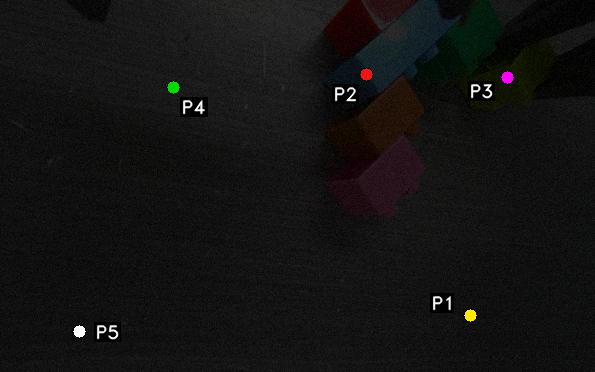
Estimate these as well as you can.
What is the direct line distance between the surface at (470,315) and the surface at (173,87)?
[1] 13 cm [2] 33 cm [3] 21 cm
[3]
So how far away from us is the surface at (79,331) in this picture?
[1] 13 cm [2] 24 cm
[1]
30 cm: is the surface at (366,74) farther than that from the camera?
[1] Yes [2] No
[2]
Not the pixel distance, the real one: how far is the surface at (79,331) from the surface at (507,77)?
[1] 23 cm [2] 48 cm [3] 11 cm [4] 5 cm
[1]
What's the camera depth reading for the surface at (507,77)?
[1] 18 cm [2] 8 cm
[1]
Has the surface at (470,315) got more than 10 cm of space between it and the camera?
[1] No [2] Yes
[2]
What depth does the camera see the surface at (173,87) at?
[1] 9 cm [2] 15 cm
[2]
